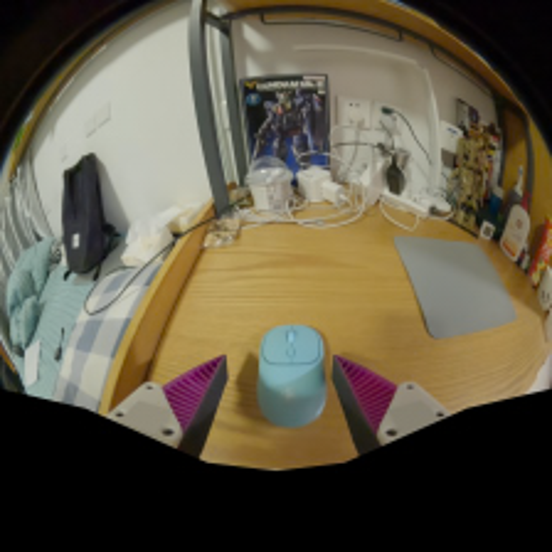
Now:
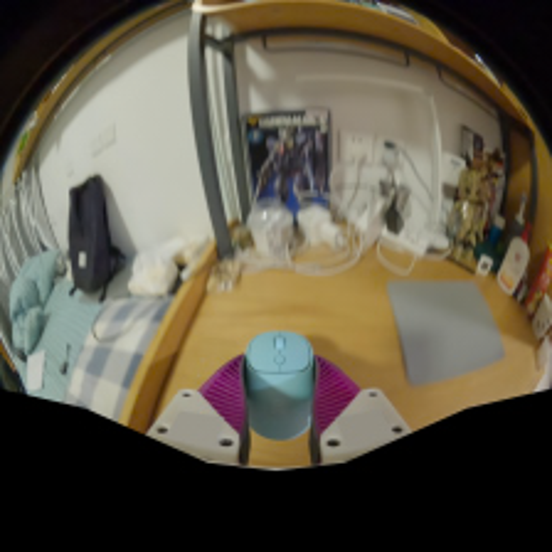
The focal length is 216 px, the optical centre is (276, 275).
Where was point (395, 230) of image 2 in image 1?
[397, 190]
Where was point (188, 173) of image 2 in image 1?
[183, 142]
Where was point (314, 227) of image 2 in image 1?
[314, 184]
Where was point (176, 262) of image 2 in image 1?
[171, 230]
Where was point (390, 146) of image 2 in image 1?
[388, 112]
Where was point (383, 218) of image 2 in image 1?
[384, 177]
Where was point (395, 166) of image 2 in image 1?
[393, 130]
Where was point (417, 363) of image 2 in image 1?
[434, 315]
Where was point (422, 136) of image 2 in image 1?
[419, 105]
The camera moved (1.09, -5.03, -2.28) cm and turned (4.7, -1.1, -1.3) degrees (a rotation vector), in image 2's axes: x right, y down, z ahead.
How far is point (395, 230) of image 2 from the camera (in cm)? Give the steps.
Match in image 1: (397, 190)
Lens distortion: too large to triangulate
Depth ≈ 43.2 cm
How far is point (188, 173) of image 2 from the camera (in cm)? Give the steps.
Match in image 1: (183, 142)
Lens distortion: too large to triangulate
Depth ≈ 57.4 cm
